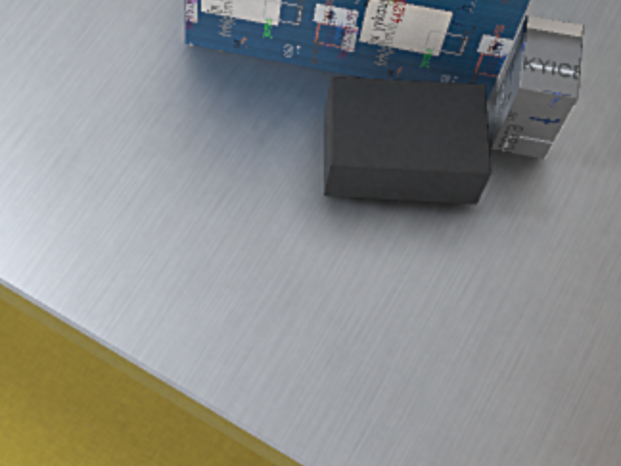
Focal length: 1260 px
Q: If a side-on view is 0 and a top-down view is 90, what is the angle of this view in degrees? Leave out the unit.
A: 65
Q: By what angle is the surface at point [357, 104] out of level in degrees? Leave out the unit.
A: 0
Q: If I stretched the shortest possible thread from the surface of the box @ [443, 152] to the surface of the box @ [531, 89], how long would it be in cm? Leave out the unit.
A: 0.9
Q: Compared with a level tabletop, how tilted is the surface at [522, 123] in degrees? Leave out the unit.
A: 90
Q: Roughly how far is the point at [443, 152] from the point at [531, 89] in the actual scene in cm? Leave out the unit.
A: 5.3
